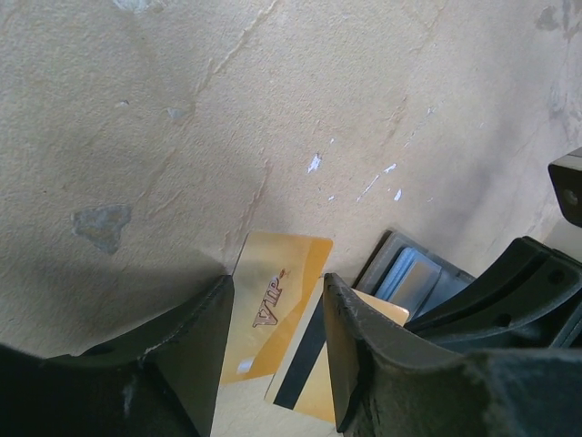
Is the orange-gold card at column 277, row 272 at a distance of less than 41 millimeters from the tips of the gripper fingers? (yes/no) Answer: yes
